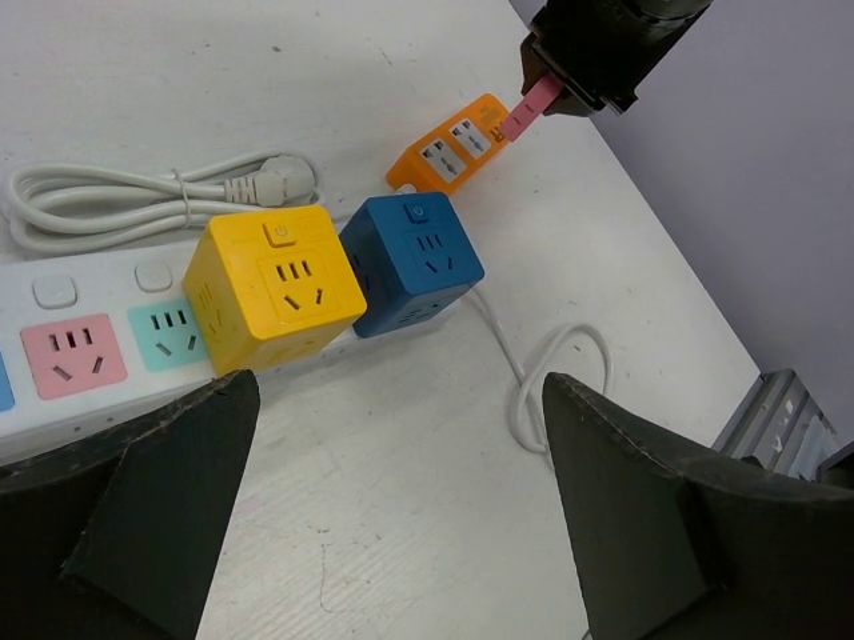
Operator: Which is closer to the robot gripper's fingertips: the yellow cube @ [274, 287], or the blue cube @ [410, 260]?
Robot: the yellow cube
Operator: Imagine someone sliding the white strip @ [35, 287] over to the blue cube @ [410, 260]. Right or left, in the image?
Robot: right
